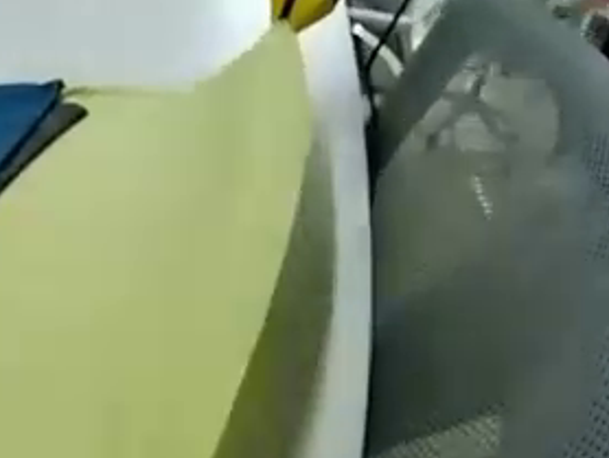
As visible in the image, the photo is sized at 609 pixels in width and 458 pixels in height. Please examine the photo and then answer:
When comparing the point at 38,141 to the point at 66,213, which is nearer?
the point at 66,213

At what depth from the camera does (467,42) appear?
326 millimetres

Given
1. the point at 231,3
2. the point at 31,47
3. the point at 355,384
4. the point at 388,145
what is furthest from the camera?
the point at 231,3

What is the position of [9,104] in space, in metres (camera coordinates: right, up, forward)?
(-0.259, 0.130, 0.360)

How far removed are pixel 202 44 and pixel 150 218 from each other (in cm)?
29.6

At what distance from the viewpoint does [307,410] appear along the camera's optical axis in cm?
20.5

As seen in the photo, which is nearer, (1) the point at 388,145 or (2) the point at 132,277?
(2) the point at 132,277

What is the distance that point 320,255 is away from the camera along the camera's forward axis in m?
0.278

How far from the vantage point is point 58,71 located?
43.0 centimetres

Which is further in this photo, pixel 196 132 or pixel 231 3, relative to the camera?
pixel 231 3

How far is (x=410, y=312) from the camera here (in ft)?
0.811

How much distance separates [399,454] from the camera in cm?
19.5

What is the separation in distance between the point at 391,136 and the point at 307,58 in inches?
6.23

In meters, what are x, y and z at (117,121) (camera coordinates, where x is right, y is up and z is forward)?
(-0.148, 0.094, 0.358)

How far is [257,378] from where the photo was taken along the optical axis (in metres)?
0.212

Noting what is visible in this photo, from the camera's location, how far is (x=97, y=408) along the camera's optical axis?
183 millimetres

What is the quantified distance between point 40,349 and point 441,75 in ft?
1.106

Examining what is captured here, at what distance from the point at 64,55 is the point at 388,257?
42.0cm

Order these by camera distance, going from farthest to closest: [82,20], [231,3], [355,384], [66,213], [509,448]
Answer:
[231,3]
[82,20]
[66,213]
[355,384]
[509,448]

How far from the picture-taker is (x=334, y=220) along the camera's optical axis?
0.991 feet

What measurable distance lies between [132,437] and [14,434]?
0.057 metres

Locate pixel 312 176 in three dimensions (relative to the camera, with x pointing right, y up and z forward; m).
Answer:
(0.006, 0.037, 0.333)

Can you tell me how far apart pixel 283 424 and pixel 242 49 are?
41.2 cm
